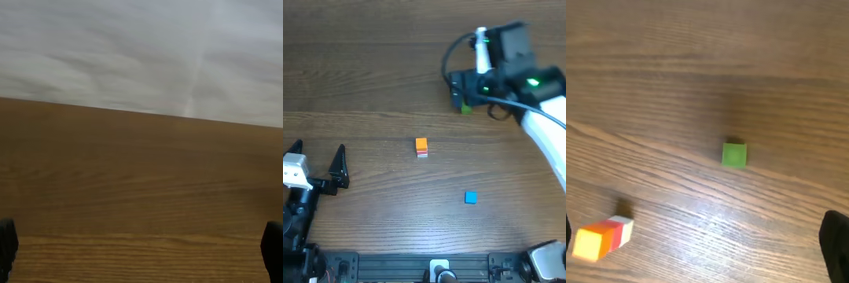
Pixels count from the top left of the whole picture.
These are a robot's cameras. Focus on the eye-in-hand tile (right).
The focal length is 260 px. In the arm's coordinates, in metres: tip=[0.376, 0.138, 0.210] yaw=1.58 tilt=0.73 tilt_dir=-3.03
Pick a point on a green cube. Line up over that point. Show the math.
Green cube: at (735, 154)
Going straight down, the gripper lands at: (725, 189)
Offset right in the picture ≈ 0.012 m
Offset up in the picture ≈ 0.040 m
Picture right, in the arm's axes = (cos(yaw), sin(yaw)) = (cos(1.58), sin(1.58)) = (-0.009, 1.000)
Picture up, in the arm's axes = (-sin(yaw), cos(yaw)) = (-1.000, -0.009)
Move = offset right × picture right + offset up × picture up = 0.012 × (-0.009, 1.000) + 0.040 × (-1.000, -0.009) = (-0.040, 0.012) m
Target = tip + move = (0.376, 0.138) + (-0.040, 0.012) = (0.336, 0.150) m
Length of the move = √((-0.040)² + 0.012²) = 0.042 m
Lined up to begin with (within 0.02 m)? 0.042 ≥ 0.02, so no
